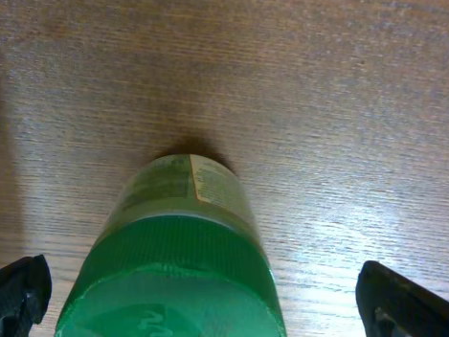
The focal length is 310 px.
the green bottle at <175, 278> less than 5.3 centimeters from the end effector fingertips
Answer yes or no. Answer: Yes.
